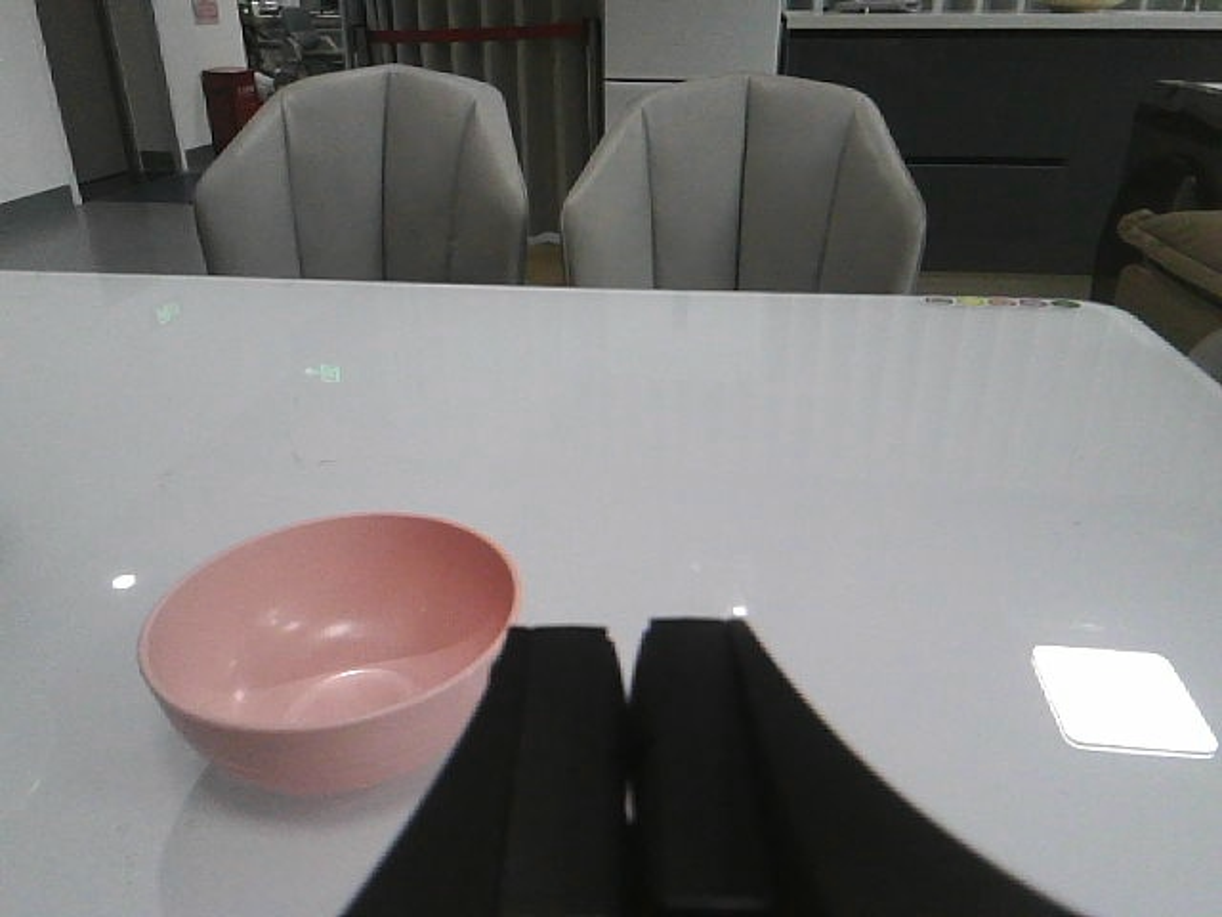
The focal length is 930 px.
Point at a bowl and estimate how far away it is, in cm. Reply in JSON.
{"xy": [319, 658], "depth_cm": 37.5}
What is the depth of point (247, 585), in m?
0.375
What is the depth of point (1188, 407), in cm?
63.3
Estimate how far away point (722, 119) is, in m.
1.221
